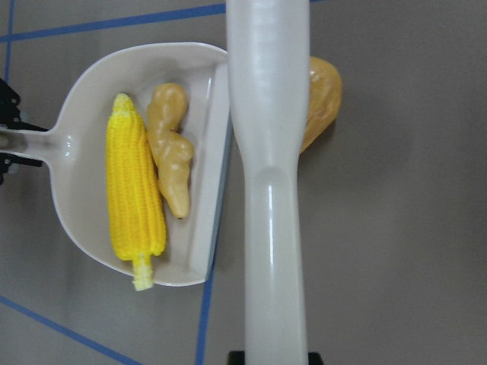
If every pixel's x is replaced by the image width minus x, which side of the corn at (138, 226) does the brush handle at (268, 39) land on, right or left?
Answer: Left
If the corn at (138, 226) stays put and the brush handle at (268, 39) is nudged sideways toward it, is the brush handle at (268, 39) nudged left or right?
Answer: Left
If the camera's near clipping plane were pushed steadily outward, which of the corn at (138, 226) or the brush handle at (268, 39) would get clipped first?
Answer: The brush handle
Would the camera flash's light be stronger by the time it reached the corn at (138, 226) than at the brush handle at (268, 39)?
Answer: No
